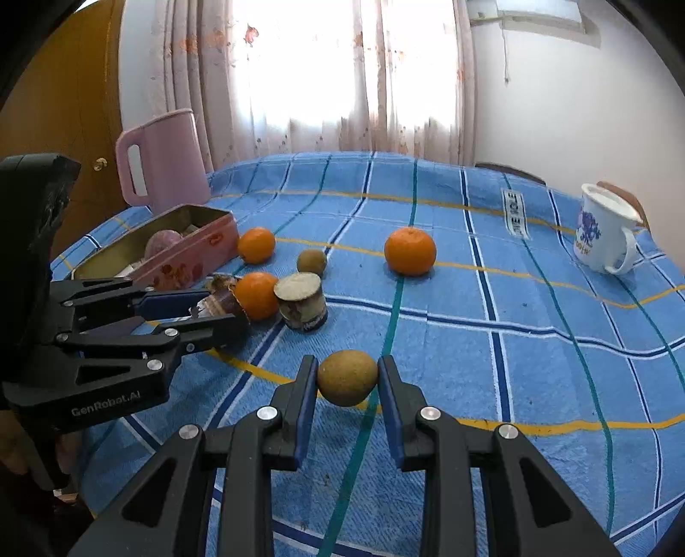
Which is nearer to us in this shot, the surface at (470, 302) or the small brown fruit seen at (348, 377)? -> the small brown fruit seen at (348, 377)
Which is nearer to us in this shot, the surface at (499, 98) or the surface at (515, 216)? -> the surface at (515, 216)
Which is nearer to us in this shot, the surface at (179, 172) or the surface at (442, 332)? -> the surface at (442, 332)
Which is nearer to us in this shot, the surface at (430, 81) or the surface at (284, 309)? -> the surface at (284, 309)
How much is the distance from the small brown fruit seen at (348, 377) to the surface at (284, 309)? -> 81 mm
